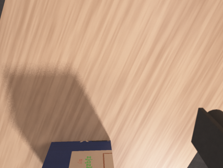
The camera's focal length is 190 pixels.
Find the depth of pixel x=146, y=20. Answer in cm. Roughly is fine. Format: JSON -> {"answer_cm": 17}
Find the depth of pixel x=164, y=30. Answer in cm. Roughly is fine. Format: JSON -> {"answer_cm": 18}
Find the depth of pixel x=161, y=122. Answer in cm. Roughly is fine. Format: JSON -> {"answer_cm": 21}
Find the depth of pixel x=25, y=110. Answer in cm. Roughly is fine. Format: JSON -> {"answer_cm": 19}
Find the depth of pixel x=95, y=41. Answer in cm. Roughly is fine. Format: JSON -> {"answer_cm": 18}
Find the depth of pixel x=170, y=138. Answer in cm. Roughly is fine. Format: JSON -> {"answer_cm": 21}
